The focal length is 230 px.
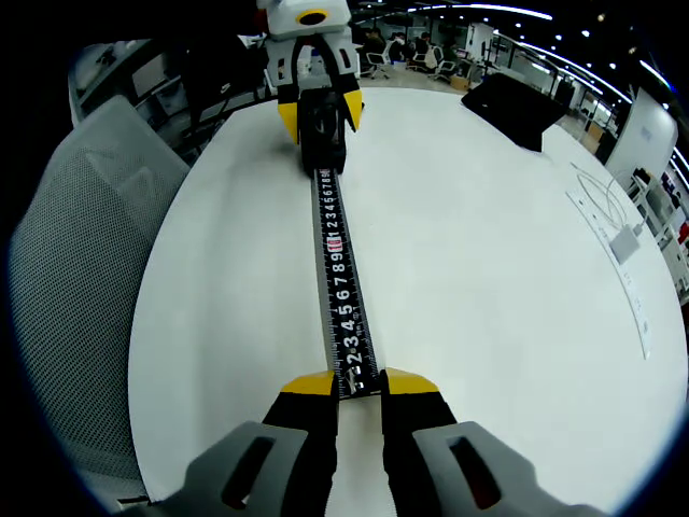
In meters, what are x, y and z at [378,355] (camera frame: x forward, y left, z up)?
(0.131, -0.015, -0.056)

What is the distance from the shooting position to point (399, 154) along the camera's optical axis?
25.1 centimetres

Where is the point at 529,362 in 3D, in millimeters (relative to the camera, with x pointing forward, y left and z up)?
(119, -128, -71)

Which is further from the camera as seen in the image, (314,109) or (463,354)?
(314,109)

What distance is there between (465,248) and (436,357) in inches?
3.70

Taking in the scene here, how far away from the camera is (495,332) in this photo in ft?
0.441

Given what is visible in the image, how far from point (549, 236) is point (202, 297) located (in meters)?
0.343

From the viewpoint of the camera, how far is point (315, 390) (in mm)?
81

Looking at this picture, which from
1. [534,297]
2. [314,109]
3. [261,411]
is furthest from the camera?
[314,109]

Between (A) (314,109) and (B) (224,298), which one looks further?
(A) (314,109)

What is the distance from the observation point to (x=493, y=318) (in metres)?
0.140

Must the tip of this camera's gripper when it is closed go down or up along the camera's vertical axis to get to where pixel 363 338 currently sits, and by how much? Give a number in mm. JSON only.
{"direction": "up", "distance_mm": 19}

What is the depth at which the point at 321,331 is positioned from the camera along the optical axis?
14.0cm

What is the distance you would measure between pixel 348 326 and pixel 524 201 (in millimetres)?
250

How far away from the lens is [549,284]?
0.497 ft

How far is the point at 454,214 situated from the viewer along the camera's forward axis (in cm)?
19.4

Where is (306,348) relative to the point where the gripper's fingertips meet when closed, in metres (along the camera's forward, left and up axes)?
(0.009, 0.033, 0.009)

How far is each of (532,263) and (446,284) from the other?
0.327 ft

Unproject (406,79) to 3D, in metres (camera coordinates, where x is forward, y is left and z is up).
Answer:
(3.204, -1.011, 3.531)

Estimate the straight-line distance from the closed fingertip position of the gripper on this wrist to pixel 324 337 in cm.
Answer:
2.9

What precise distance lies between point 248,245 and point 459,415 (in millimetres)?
202

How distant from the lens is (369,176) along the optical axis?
0.226 metres

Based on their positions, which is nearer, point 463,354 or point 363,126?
point 463,354

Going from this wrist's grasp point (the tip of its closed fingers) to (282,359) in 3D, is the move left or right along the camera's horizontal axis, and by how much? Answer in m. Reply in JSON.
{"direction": "left", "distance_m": 0.048}

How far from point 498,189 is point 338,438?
0.941 feet

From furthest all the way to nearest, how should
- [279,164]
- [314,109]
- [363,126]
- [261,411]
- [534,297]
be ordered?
[363,126] → [279,164] → [314,109] → [534,297] → [261,411]

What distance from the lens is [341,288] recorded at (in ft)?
0.480
